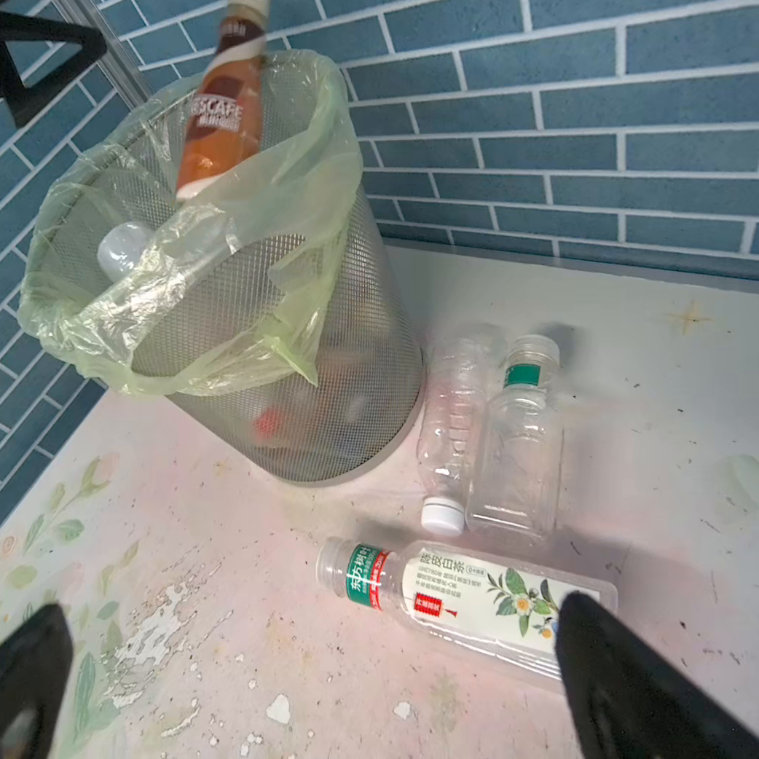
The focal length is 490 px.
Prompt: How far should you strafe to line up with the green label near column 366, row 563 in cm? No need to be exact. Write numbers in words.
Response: Right five centimetres.

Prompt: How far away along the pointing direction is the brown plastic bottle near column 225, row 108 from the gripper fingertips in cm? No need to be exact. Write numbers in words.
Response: Thirty-one centimetres.

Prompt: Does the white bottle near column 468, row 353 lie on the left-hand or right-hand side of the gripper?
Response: Right.

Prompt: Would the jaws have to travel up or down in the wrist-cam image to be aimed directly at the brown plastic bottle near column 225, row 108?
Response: Up.

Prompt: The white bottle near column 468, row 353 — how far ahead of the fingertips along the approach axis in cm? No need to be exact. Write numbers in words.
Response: Thirty-eight centimetres.

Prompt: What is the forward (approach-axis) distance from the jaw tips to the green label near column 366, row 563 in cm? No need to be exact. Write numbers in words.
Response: Twenty centimetres.

